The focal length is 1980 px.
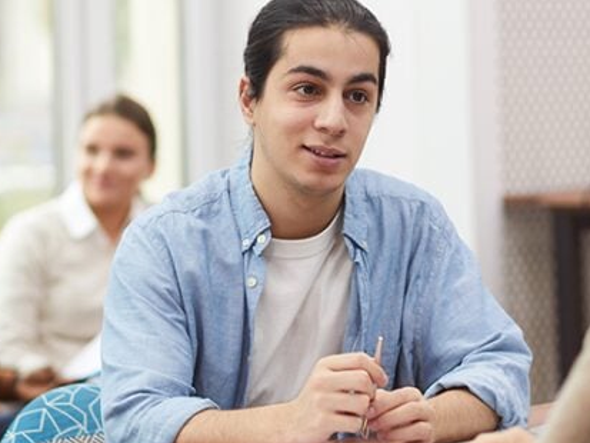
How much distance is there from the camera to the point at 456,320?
9.87 feet

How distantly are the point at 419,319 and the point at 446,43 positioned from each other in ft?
10.6

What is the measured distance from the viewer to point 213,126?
6778 millimetres

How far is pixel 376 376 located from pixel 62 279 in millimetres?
2757

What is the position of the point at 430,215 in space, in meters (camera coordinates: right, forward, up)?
(0.21, 3.08, 0.01)

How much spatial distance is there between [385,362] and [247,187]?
33cm

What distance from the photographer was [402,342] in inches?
119

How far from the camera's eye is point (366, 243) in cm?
299

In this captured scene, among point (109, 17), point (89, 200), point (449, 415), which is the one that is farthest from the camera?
point (109, 17)

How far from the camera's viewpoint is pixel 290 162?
9.61ft

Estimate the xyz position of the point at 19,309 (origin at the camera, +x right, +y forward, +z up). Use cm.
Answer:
(-72, 515, -23)

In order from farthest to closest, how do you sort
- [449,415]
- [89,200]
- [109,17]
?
[109,17]
[89,200]
[449,415]

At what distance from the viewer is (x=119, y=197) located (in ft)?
17.4

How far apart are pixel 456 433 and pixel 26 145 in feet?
12.4

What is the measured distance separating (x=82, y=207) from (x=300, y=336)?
2413 millimetres

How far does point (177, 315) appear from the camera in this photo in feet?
9.42

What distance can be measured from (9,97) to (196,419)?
3.76m

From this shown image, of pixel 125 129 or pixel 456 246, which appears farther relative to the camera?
pixel 125 129

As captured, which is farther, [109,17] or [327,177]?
[109,17]

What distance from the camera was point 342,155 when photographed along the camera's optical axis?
292 centimetres

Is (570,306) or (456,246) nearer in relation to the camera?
(456,246)

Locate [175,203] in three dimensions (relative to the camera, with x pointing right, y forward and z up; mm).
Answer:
(-181, 2999, 27)

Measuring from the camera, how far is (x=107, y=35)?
6465 mm
